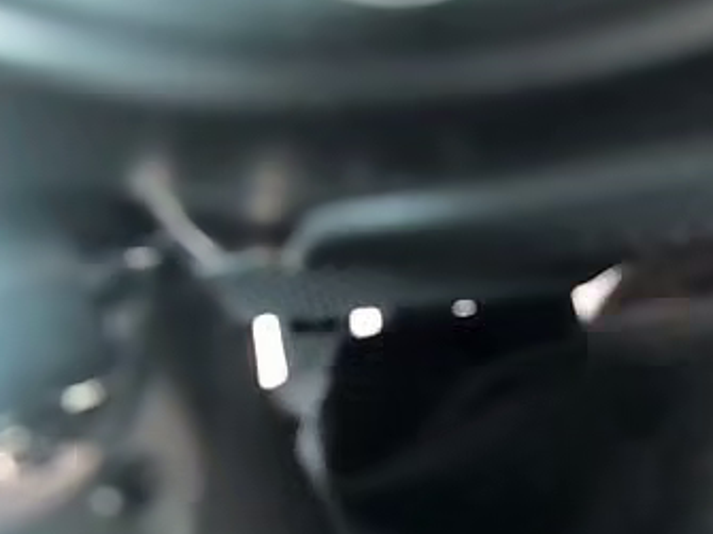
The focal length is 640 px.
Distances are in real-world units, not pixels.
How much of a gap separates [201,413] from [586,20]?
0.157 ft

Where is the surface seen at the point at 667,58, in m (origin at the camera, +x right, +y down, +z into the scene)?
(0.027, -0.018, 0.055)

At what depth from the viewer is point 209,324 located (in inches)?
2.65

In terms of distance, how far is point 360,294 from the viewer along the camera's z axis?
0.08m

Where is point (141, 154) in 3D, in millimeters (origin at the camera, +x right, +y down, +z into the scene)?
(-19, -10, 62)

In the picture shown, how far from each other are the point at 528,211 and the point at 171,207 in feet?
0.12

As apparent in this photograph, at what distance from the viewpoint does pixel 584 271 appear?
0.08 m

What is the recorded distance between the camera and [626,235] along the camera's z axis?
2.86 inches

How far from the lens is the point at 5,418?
0.171 feet

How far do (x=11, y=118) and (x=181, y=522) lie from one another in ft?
0.12

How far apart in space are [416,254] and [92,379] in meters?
0.04

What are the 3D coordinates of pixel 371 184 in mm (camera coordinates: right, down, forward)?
(2, -8, 65)

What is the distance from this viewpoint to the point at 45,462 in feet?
0.16

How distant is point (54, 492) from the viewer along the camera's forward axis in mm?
46

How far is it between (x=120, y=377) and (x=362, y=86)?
3.2 centimetres

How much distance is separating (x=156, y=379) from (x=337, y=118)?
0.092ft

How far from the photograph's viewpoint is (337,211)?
66 mm

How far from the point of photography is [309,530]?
0.245 ft
